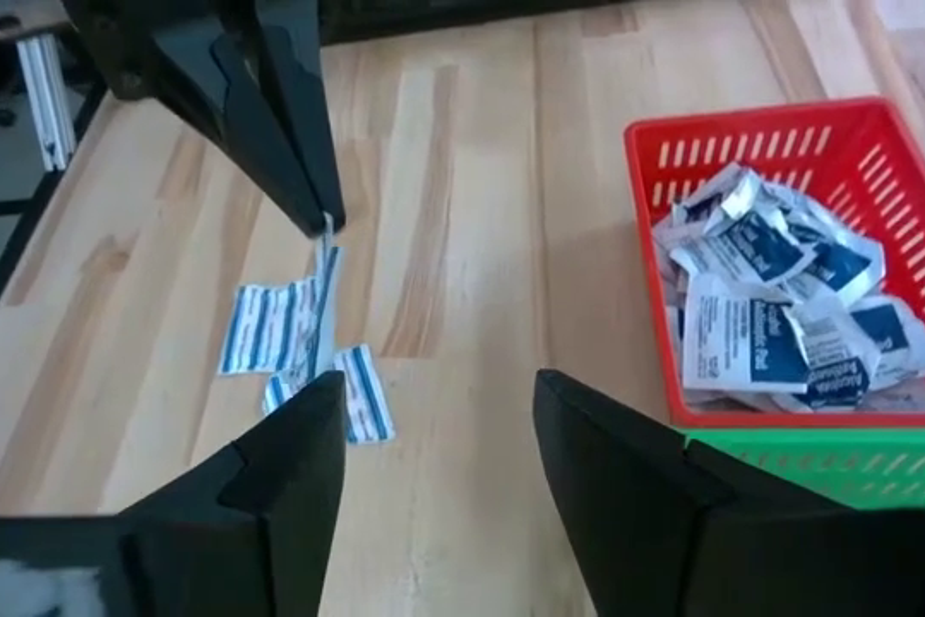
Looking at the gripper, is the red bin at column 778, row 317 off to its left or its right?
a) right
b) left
a) right
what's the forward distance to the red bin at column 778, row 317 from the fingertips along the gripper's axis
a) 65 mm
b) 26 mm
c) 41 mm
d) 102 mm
d) 102 mm
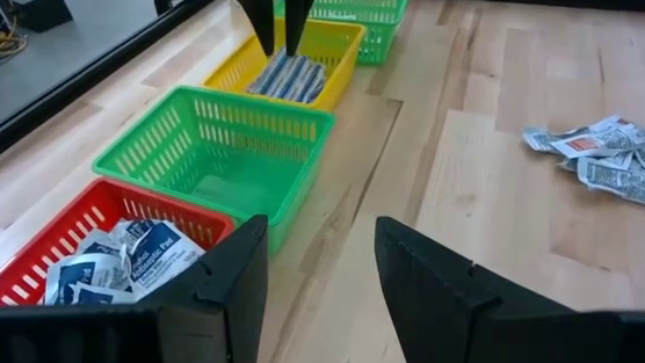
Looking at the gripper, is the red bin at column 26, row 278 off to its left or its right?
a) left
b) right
a) left
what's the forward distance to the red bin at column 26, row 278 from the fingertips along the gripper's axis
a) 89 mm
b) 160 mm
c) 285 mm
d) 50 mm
a) 89 mm
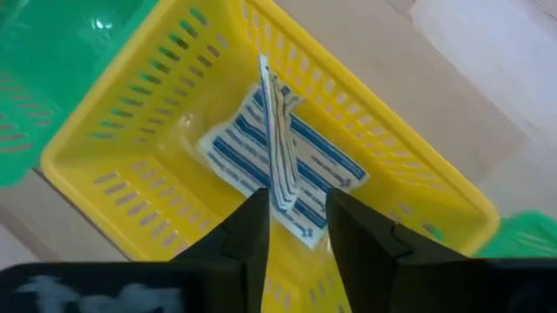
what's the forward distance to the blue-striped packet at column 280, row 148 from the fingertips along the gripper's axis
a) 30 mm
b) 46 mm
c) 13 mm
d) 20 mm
b) 46 mm
